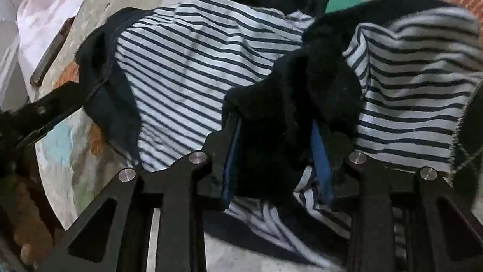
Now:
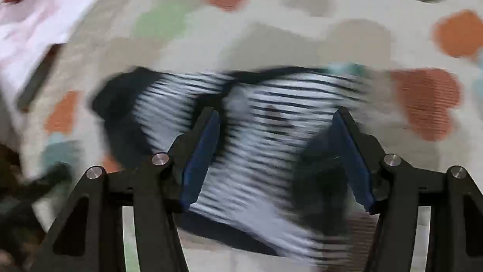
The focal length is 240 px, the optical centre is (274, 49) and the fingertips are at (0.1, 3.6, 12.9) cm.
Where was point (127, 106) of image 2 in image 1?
[106, 48]
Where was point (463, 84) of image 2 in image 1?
out of view
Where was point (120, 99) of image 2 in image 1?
[100, 42]
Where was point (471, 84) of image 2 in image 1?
out of view
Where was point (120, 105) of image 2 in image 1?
[101, 49]
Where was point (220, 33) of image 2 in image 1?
out of view
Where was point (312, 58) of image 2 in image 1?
out of view
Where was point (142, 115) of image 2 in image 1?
[125, 55]
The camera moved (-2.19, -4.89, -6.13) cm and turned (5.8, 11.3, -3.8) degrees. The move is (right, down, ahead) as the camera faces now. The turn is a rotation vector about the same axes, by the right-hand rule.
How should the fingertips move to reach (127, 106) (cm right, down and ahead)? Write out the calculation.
In image 1: (106, 48)
Lens distortion: significant, but it mostly cancels in the depth
Without the rotation = (106, 48) rotated by (-5.8, -11.3, 3.8) degrees = (22, 59)
Disparity in x = 22 − 127 = -105 px
Pixels from centre = 22 − 274 = -252 px
Depth = (focal length × move right − pixels from centre × move ahead) ÷ disparity = (240 × (-2.19) − (-252) × (-6.13)) ÷ (-105) = (-525.6 − 1544.76) ÷ (-105) = -2070.36 ÷ (-105) = 19.7 cm
Right of the camera ≈ -14.4 cm
Down from the camera ≈ 5.5 cm
From the fingertips = (right, down, depth) − fingertips = (-14.4, 5.5, 19.7) − (0.1, 3.6, 12.9) = (-14.5, 1.9, 6.8) cm
Between the fingers? no
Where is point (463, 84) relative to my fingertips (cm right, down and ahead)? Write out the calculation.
In image 1: out of view, so can't triangulate
Depth ≈ 21.3 cm
Right of the camera ≈ 22.1 cm
Down from the camera ≈ 4.1 cm
From the fingertips = (right, down, depth) − fingertips = (22.1, 4.1, 21.3) − (0.1, 3.6, 12.9) = (22.0, 0.5, 8.4) cm
Between the fingers? no
